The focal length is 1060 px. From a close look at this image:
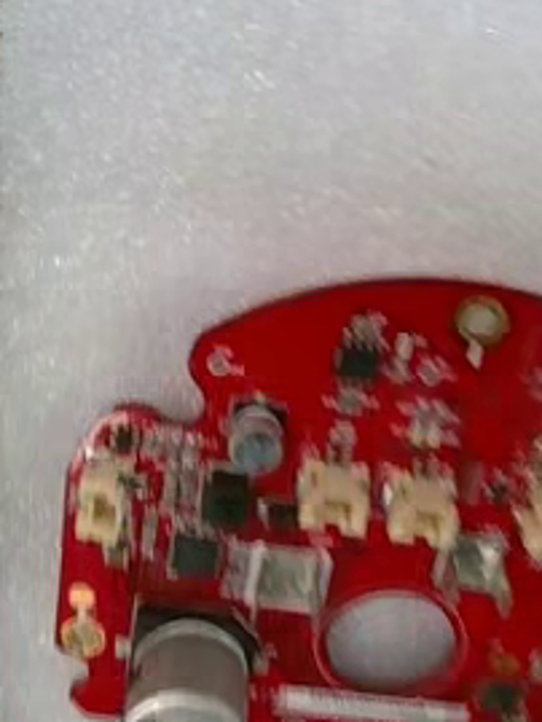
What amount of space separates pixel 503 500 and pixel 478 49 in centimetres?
5.6

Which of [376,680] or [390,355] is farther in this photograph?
[376,680]

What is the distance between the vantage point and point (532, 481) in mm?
131

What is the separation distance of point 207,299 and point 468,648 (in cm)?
6.0

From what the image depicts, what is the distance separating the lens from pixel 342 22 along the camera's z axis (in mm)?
129

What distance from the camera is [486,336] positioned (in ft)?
0.409

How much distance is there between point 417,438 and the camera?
129mm

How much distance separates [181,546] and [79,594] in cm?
1.7

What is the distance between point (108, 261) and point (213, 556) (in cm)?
4.0

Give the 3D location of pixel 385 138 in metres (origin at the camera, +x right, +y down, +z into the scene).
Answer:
(0.014, -0.027, 0.132)

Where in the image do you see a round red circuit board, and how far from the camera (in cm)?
(403,556), 13.7 cm

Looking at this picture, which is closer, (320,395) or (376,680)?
(320,395)

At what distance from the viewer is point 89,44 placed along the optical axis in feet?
0.423

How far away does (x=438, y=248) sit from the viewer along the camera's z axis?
0.136 metres

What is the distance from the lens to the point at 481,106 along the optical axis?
13.2cm

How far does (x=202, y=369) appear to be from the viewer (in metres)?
0.127

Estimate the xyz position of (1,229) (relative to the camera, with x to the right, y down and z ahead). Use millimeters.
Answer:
(-33, -16, 134)
